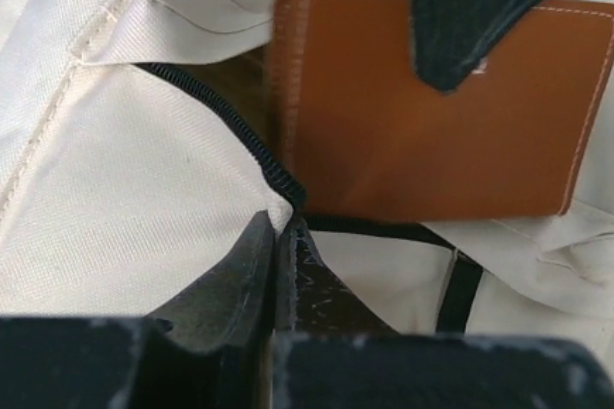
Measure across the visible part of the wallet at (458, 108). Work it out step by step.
Actual span ≈ 10.4 cm
Endpoints: (269, 91), (591, 121)
Span in pixels = sqrt((591 - 269)^2 + (121 - 91)^2) = 323 px
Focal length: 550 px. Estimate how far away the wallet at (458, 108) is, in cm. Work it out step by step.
Distance = focal length * actual span / span in pixels = 550 * 10.4 / 323 = 17.7 cm
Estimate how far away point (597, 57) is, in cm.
16.9
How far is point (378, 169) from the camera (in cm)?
17.4
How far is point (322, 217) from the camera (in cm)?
18.4
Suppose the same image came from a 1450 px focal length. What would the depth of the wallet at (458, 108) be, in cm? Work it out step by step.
Distance = focal length * actual span / span in pixels = 1450 * 10.4 / 323 = 46.7 cm
